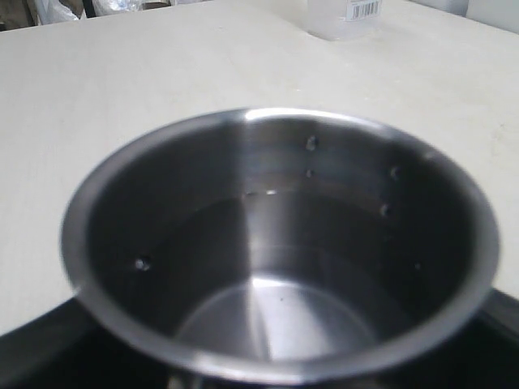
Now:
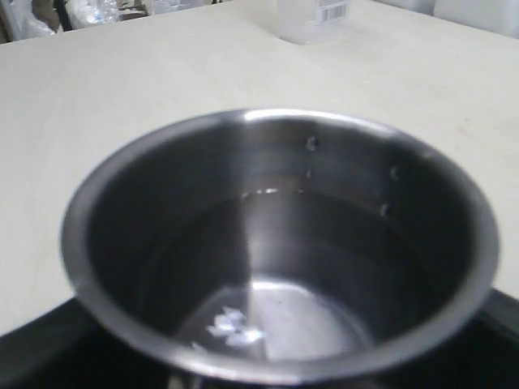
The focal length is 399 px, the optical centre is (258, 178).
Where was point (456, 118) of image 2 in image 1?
[491, 123]
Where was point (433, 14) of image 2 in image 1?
[465, 15]
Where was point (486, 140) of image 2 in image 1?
out of view
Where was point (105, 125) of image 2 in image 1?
[131, 112]
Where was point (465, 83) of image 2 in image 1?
[501, 88]
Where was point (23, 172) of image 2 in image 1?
[48, 155]
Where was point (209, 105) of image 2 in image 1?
[235, 98]
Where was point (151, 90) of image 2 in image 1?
[176, 80]
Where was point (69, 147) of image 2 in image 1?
[94, 133]
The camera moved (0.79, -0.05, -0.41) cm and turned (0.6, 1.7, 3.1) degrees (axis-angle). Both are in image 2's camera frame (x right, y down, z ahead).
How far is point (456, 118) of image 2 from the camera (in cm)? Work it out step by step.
Match in image 1: (491, 123)
Lens distortion: small
With the camera's turn undone = (491, 123) rotated by (-0.6, -1.7, -3.1) degrees = (472, 116)
Disparity in x = 472 - 456 = 16 px
Pixels from centre = 472 - 258 = 214 px
Depth = (focal length * move right - pixels from centre * move ahead) / disparity = (399 * 0.79 - 214 * (-0.41)) / 16 = (315.21 - (-87.74)) / 16 = 402.95 / 16 = 25.2 cm
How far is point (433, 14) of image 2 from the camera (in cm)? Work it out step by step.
Match in image 1: (465, 15)
Lens distortion: small
With the camera's turn undone = (465, 15) rotated by (-0.6, -1.7, -3.1) degrees = (441, 12)
Disparity in x = 441 - 433 = 8 px, too small to triangulate
Depth by eye ≈ 43.8 cm
